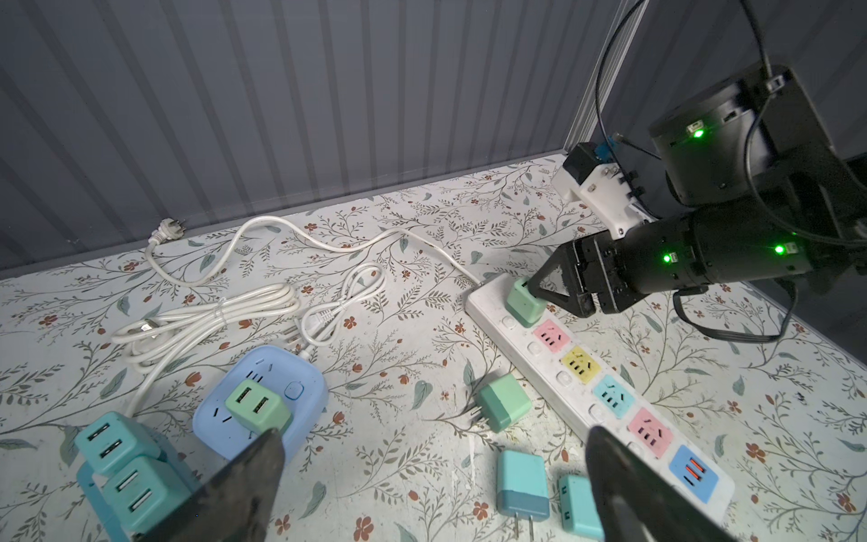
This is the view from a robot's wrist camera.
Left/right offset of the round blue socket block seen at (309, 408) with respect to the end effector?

11.8 cm to the left.

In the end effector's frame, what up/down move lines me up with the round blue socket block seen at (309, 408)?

15.5 cm down.

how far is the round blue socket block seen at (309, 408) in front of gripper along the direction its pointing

14.8 cm.

